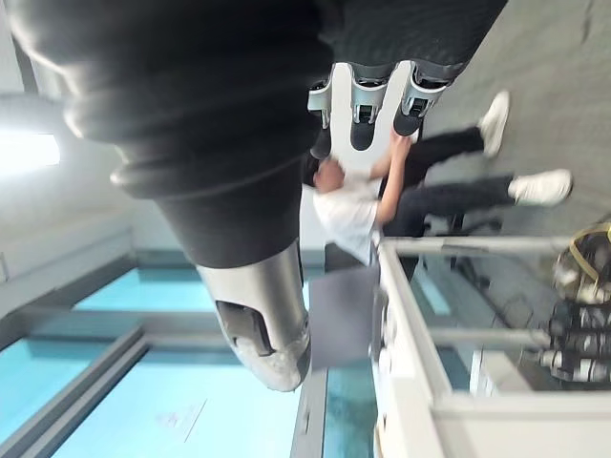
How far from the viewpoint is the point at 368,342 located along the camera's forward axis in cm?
93.1

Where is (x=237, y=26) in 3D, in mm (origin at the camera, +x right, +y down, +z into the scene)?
(-10, -34, 46)

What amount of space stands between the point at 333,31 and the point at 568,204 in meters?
1.37

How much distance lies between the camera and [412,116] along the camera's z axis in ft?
0.54

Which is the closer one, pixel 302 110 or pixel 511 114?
pixel 302 110

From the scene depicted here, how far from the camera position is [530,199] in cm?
113.4

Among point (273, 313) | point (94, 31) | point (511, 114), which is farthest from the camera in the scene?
point (511, 114)

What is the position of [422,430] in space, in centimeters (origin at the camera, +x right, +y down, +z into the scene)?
(14.8, 22.9, 34.4)

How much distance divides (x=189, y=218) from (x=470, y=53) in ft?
0.35

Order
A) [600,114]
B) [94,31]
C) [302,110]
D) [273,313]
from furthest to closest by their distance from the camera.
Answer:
1. [600,114]
2. [273,313]
3. [302,110]
4. [94,31]

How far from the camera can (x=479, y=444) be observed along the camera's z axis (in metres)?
0.35

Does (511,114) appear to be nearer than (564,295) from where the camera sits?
No

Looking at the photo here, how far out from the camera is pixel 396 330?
2.106 feet

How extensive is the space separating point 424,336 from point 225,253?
621mm

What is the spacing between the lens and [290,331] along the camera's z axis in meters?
0.10

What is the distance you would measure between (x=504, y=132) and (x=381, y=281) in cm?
114.3

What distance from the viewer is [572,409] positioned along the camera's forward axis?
374 mm

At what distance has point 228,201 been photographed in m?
0.07

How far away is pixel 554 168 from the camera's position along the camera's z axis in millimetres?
1089

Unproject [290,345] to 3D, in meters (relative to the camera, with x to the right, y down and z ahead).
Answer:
(-0.003, 0.038, 0.104)

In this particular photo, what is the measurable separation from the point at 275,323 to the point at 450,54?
0.297 feet

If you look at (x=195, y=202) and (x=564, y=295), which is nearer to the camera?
(x=195, y=202)

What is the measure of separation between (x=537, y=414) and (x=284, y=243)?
1.630 ft
